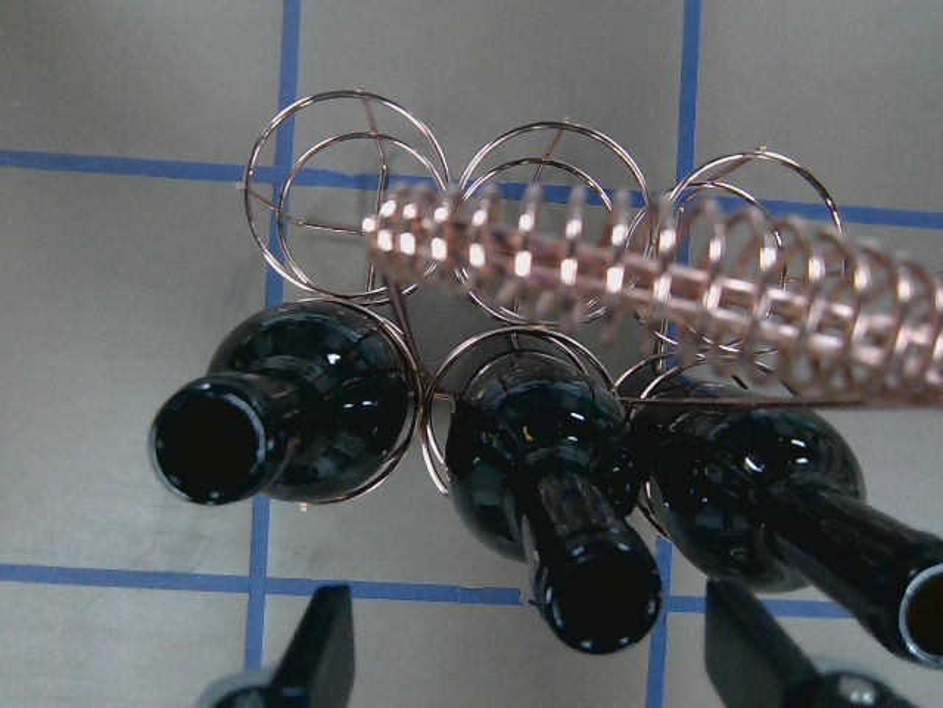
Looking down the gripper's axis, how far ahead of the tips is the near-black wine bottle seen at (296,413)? 3.2 centimetres
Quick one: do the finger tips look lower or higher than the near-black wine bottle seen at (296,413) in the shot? lower
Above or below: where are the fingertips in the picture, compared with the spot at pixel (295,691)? above
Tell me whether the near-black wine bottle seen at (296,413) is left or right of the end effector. left
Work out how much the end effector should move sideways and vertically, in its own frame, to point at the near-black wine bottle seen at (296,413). left: 6.1 centimetres / up: 4.0 centimetres
